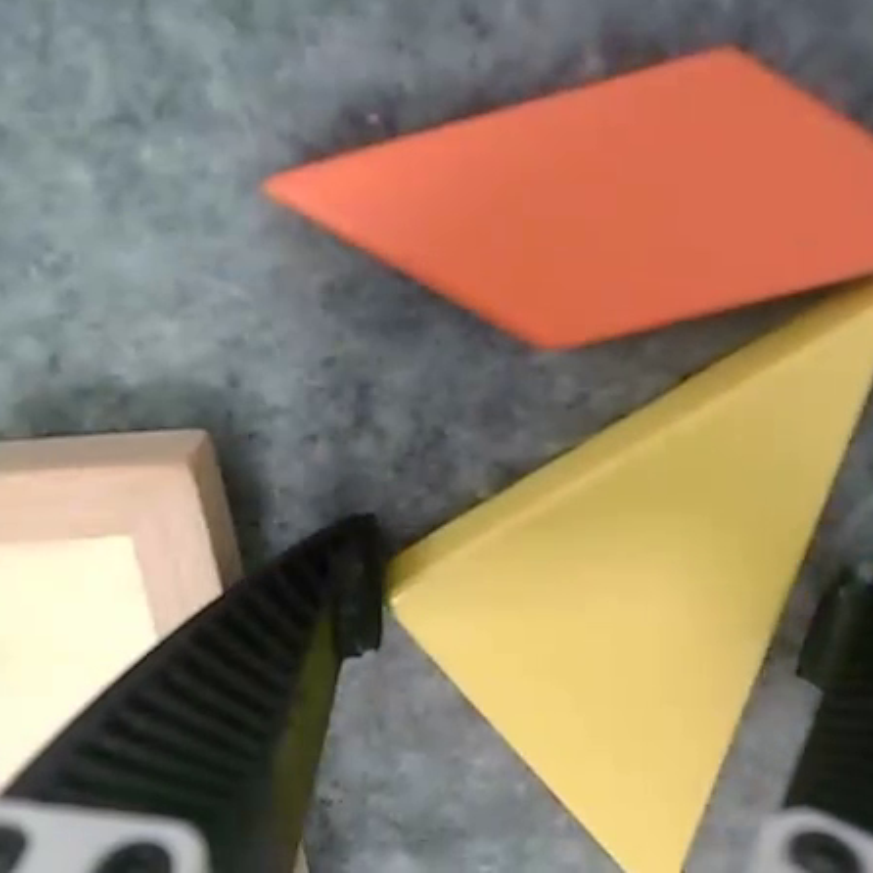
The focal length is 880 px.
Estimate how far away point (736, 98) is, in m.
0.087
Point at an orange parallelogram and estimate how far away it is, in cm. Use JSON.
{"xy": [644, 198], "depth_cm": 9.0}
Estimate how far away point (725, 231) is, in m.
0.090
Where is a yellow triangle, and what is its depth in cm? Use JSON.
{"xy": [664, 560], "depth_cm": 10.8}
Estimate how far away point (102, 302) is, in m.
0.105
